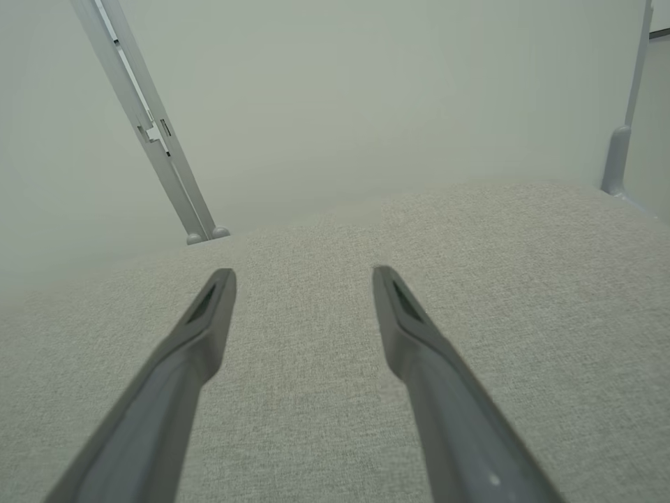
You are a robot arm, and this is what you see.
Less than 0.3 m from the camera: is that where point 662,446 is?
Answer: yes
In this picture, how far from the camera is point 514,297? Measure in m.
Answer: 0.279 m
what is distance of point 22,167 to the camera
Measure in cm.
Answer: 66.2 cm
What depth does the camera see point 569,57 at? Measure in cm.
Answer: 73.0 cm
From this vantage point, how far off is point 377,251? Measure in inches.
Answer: 14.1 in
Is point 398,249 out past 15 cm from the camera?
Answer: yes
